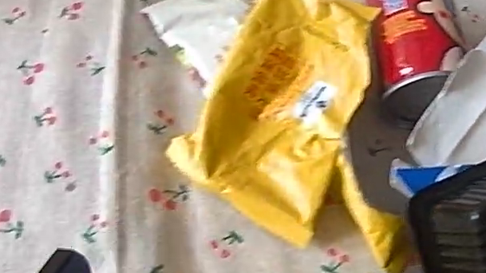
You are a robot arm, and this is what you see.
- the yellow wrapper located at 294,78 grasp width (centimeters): 6.2
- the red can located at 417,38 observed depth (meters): 0.227
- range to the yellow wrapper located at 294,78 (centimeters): 23.2
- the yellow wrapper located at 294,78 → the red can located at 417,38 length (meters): 0.062
